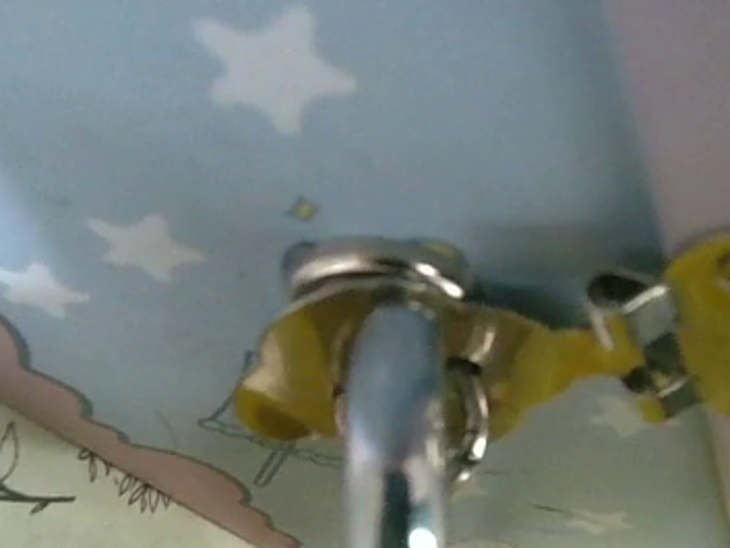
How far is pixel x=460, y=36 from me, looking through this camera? Maybe 3.7 centimetres.
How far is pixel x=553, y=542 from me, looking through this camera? Maybe 8.9 centimetres.
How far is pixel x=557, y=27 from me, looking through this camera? Maybe 3.6 centimetres.
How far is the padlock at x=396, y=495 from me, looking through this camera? Maybe 5.0 centimetres.
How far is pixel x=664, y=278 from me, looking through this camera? Maybe 4.6 centimetres.
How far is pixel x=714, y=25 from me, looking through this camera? Maybe 3.4 centimetres.
